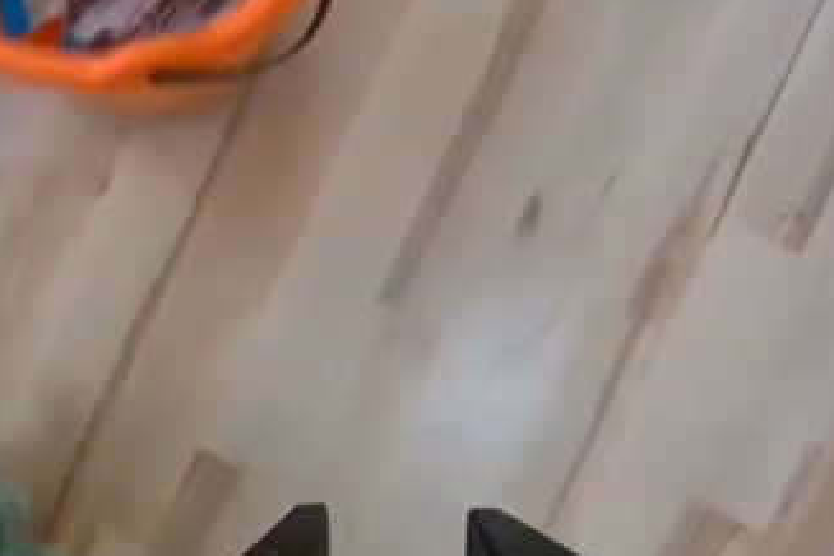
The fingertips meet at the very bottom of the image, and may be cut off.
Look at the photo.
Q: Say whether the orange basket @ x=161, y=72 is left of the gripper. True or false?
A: True
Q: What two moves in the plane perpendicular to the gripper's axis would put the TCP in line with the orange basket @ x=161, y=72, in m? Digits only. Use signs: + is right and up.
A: -0.059, 0.063
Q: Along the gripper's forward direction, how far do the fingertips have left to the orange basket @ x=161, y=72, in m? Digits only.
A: 0.163
